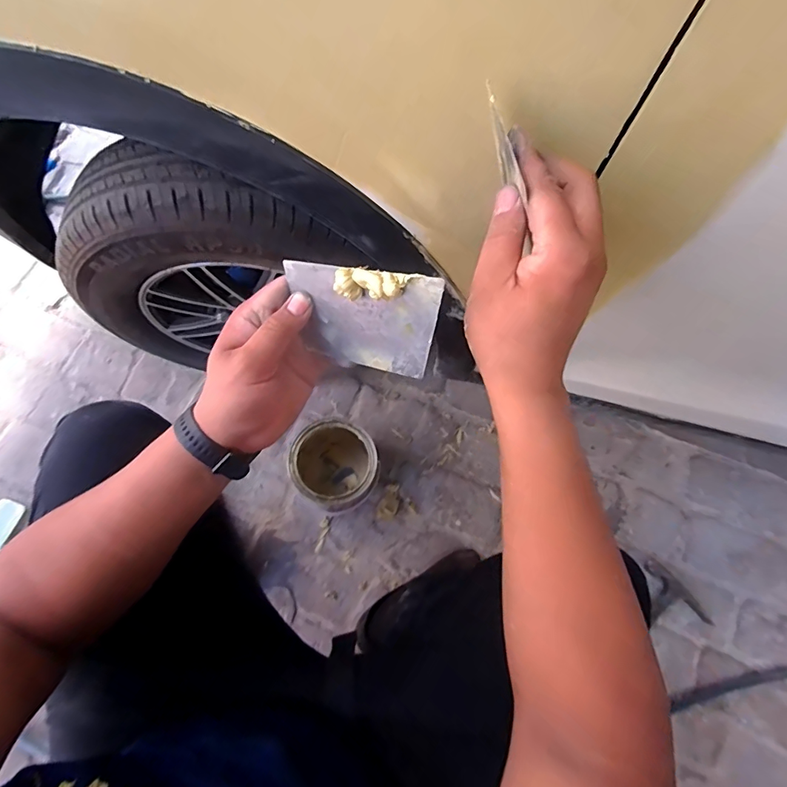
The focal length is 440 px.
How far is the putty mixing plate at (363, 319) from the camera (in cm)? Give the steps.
Edges: (282, 266), (444, 292)
Actual size: about 11.5 cm
Apparent size = sqrt((444 - 282)^2 + (292 - 266)^2) = 164 px
Distance = focal length * actual size / apparent size = 440 * 11.5 / 164 = 30.9 cm
